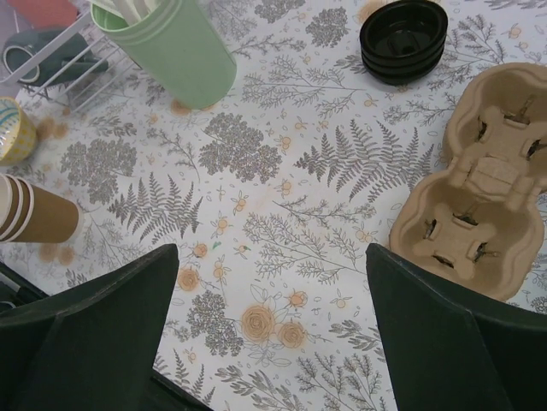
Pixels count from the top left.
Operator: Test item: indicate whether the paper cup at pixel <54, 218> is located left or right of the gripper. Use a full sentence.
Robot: To center on the paper cup at pixel <54, 218>, the arm must translate left.
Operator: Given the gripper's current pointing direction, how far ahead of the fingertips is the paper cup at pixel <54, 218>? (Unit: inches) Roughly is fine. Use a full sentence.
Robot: Ignoring sideways offset, the paper cup at pixel <54, 218> is ahead of the fingertips along the gripper's pointing direction by 8 inches.
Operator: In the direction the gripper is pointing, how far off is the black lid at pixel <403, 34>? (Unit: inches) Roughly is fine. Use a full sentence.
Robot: Looking down the gripper's axis, the fingertips are behind the black lid at pixel <403, 34> by 12 inches.
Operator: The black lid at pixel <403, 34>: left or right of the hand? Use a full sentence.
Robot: Relative to the gripper, the black lid at pixel <403, 34> is on the right.
